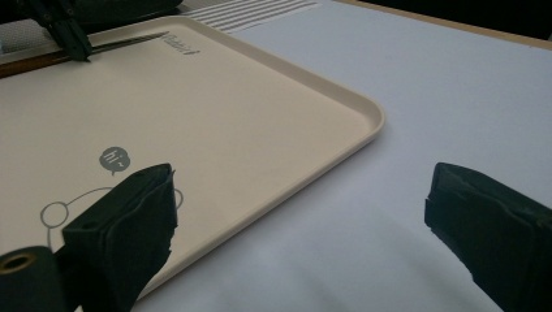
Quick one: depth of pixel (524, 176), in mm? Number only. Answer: 184
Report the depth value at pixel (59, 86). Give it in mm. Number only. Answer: 290
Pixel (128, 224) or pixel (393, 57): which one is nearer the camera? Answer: pixel (128, 224)
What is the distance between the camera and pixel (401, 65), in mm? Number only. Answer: 309
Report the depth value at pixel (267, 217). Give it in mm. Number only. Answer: 165
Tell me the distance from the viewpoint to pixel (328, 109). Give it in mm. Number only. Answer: 243
